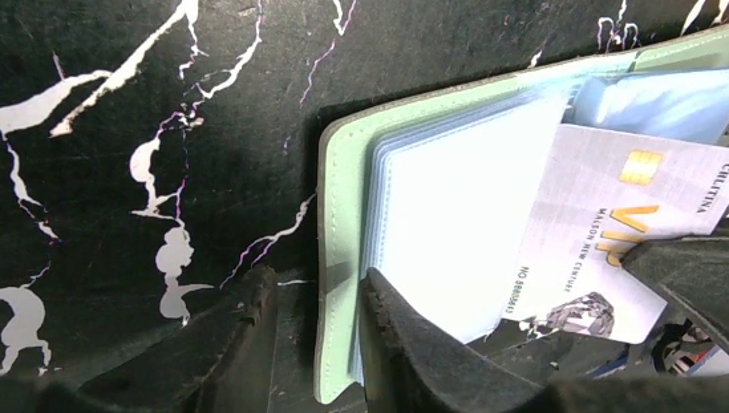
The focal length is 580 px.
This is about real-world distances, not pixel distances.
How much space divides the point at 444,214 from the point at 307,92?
0.183ft

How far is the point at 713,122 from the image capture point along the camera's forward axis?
19.4cm

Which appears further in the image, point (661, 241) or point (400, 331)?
point (661, 241)

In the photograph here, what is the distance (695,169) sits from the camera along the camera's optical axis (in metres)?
0.17

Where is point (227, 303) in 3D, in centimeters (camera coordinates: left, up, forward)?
(2.7, -1.9, 11.0)

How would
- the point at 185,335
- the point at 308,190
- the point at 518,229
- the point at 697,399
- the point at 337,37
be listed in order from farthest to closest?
1. the point at 518,229
2. the point at 308,190
3. the point at 337,37
4. the point at 185,335
5. the point at 697,399

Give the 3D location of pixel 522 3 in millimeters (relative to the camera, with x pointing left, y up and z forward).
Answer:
(-38, 49, 140)

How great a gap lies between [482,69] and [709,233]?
0.309ft

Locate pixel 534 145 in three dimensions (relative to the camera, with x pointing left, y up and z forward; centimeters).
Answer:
(-4.7, 1.7, 16.5)

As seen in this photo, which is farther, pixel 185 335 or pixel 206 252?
pixel 206 252

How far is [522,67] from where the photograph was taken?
0.505 feet

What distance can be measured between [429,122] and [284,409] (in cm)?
11.2

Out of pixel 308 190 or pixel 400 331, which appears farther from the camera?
pixel 308 190

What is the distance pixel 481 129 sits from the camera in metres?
0.15

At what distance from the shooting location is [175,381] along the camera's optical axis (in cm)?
7.1

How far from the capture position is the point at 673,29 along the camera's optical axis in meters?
0.18

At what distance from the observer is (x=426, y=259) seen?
16.4 cm

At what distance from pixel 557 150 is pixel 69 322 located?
13.8cm

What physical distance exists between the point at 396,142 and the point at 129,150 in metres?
0.06

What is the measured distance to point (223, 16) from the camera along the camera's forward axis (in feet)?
0.33

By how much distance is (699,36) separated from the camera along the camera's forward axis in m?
0.19

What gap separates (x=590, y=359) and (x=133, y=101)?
315 millimetres

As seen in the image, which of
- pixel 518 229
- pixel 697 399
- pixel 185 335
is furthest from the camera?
pixel 518 229
